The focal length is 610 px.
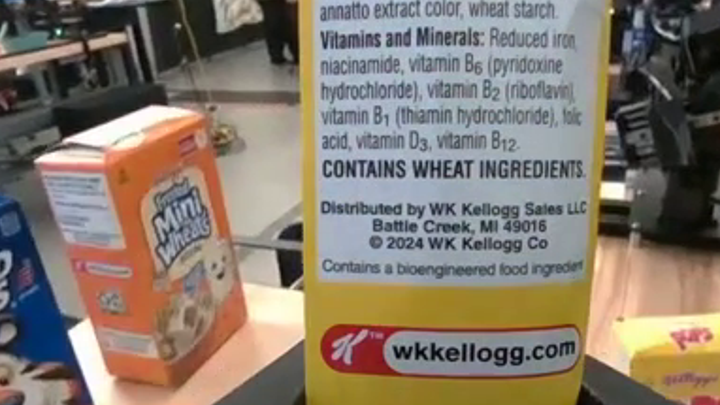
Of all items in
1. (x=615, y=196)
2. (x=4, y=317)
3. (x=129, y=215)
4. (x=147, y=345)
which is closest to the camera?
(x=4, y=317)

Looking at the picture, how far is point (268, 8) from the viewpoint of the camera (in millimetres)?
5864

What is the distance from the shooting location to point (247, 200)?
338.7 cm

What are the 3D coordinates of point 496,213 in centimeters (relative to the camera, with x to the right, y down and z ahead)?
(1.7, 0.1, 7.5)

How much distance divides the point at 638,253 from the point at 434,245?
69.6 cm

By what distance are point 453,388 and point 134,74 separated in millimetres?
4131

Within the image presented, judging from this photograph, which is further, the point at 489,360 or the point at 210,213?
the point at 210,213

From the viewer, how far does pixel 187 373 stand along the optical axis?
12.16 inches

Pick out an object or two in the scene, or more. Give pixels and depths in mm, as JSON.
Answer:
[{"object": "narrow side panel", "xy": [457, 351], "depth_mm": 75}]

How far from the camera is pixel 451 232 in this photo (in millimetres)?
75

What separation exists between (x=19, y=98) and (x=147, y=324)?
3.88 metres

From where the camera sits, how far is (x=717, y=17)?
52.3 cm

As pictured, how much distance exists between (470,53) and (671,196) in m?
0.72

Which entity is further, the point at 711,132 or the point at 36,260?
the point at 711,132

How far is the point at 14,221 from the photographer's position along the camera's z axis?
8.98 inches

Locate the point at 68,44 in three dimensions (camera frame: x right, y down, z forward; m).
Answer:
(-1.542, -0.832, 3.377)

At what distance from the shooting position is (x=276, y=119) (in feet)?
15.83

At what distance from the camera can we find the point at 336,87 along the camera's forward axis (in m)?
0.08
